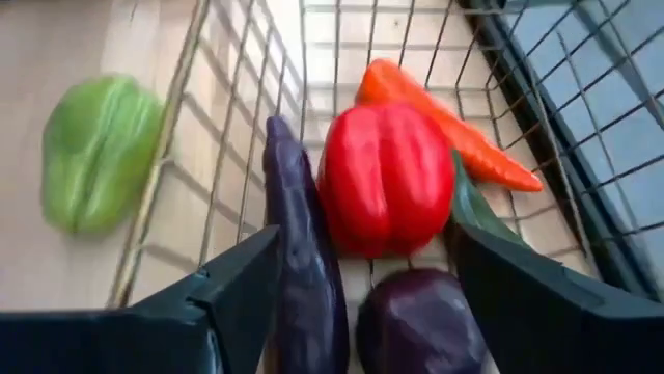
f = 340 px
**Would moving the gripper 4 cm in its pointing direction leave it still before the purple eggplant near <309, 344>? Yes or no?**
No.

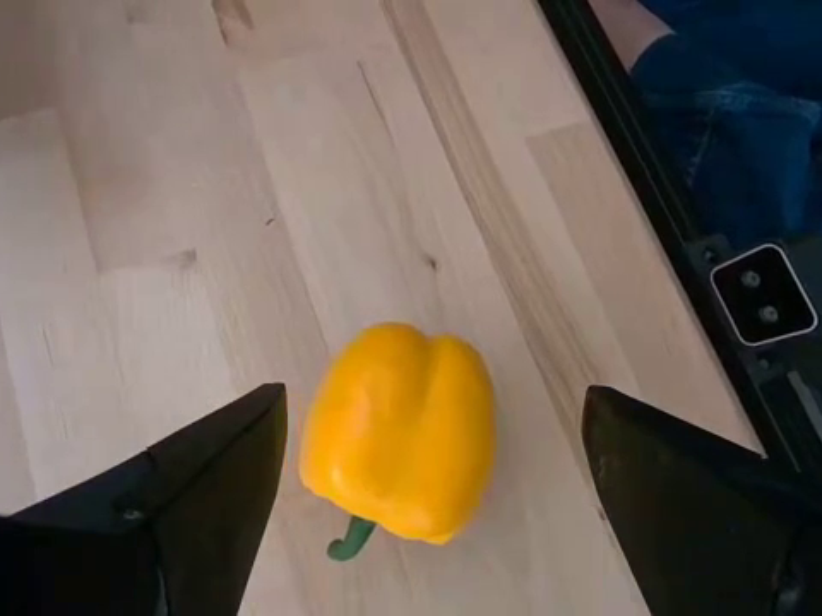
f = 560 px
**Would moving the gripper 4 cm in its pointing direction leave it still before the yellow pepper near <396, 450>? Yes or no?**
Yes.

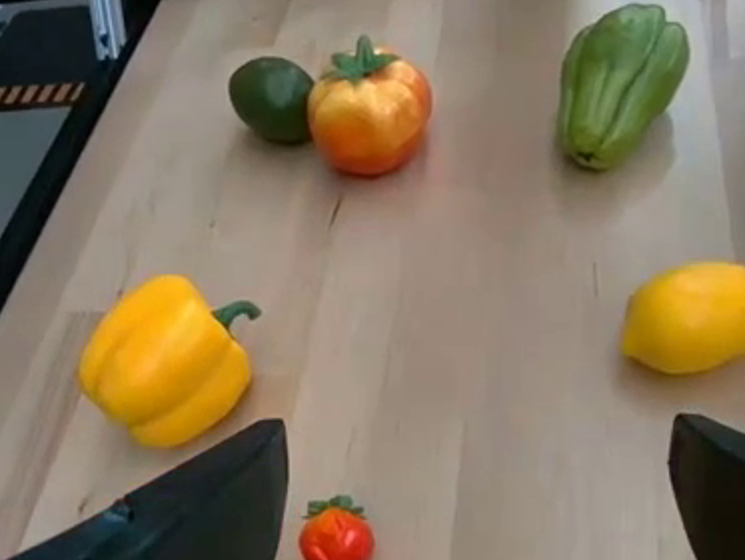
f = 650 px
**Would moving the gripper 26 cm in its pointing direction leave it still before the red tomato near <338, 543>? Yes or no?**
No.

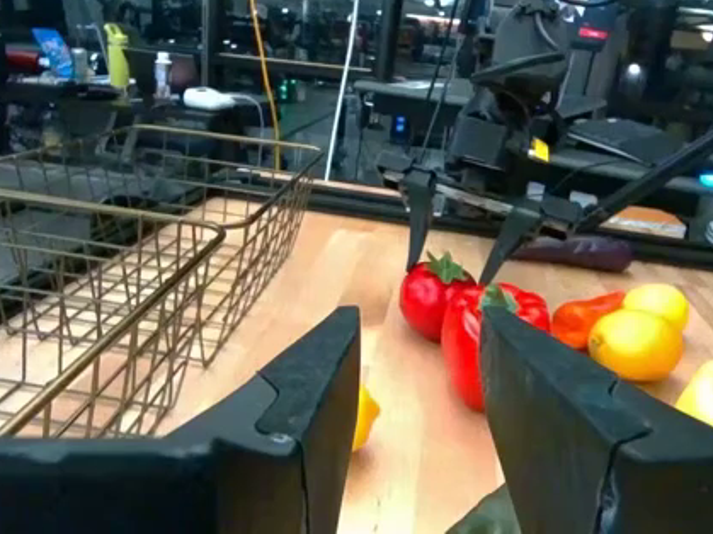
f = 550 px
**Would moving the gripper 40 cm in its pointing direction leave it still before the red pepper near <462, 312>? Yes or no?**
No.

